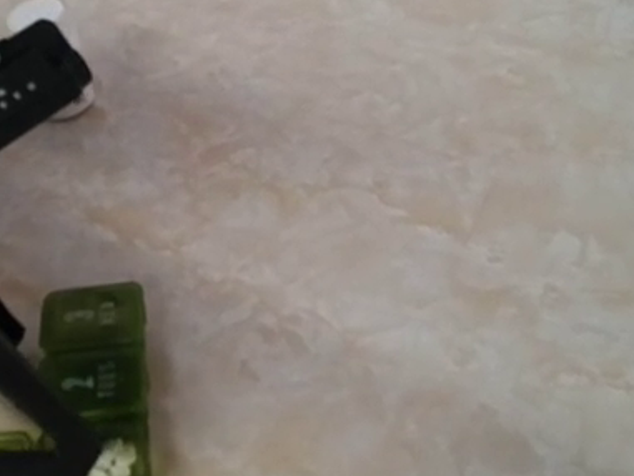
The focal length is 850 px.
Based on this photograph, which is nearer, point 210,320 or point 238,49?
point 210,320

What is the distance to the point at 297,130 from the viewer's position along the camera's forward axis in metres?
0.414

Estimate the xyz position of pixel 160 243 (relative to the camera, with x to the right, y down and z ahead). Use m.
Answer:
(-0.070, 0.003, 0.374)

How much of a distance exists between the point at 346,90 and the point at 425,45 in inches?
2.16

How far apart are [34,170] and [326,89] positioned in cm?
15.5

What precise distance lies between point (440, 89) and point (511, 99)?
3.6cm

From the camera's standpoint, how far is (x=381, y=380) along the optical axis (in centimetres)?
32.8

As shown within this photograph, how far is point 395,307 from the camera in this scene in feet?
1.142

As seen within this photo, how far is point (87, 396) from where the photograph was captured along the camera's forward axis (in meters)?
0.300

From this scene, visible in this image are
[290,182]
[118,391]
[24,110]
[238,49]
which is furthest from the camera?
[238,49]

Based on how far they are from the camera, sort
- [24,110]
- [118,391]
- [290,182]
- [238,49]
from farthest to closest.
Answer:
[238,49] > [290,182] > [118,391] > [24,110]

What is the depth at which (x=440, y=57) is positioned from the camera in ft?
1.456

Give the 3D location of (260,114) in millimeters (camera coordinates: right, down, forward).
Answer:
(-28, -62, 423)

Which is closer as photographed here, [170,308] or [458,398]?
[458,398]

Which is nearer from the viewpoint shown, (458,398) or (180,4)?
(458,398)

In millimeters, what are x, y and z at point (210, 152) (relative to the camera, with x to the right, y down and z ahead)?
(-52, -42, 408)

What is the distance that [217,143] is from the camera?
411 millimetres

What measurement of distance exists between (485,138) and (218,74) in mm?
144

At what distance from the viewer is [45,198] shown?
15.50 inches

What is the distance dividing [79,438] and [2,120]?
10.0 cm

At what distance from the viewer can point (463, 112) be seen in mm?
416

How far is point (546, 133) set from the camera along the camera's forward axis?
15.95 inches

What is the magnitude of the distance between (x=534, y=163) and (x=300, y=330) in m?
0.139
